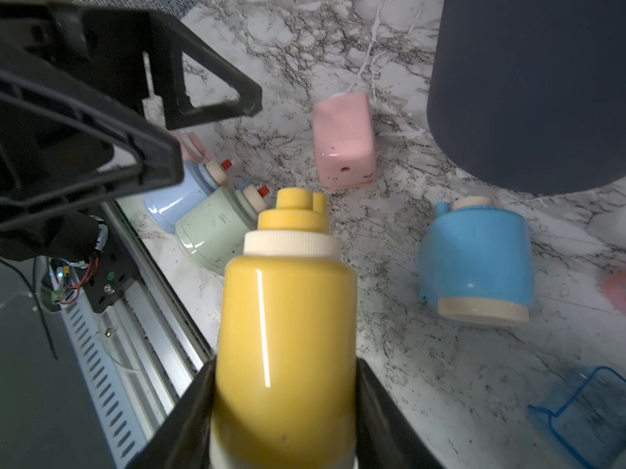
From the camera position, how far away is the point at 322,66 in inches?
14.60

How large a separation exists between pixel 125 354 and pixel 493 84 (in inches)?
16.52

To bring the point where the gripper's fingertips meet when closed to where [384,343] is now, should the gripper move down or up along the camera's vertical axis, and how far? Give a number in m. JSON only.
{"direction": "down", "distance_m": 0.043}

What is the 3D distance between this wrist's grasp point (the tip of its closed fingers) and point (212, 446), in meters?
0.03

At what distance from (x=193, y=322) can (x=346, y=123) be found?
0.26 m

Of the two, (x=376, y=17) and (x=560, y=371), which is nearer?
(x=560, y=371)

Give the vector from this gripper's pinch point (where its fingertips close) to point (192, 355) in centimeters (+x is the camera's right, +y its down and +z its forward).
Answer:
(-12.1, 7.4, 17.8)

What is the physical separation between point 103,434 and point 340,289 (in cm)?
34.9

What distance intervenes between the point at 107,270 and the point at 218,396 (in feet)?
1.11

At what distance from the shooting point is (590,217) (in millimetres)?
252

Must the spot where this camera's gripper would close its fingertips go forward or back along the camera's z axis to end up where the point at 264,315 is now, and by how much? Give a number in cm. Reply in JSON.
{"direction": "back", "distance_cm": 2.0}

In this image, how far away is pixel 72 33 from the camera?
109mm

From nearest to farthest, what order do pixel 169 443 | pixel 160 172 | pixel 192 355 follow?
pixel 169 443 < pixel 160 172 < pixel 192 355

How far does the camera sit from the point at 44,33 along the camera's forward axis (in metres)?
0.10

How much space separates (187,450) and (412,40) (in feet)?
1.44

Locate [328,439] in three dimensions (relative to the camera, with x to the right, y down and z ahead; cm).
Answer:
(0.4, 5.3, 7.6)

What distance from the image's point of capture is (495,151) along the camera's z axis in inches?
9.11

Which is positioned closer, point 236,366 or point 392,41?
point 236,366

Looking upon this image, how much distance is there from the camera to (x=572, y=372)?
0.725 feet

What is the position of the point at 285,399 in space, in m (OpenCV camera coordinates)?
(-0.008, 0.042, 0.073)

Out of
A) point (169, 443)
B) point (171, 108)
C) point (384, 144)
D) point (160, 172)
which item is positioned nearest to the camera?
point (169, 443)

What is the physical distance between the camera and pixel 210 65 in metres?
0.15

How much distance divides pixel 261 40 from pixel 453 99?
333mm

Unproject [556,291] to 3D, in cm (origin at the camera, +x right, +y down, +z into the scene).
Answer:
(19.7, 4.3, 23.9)

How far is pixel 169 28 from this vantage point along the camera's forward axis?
0.472ft

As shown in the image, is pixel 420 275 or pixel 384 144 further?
pixel 384 144

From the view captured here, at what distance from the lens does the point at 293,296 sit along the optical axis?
0.08 metres
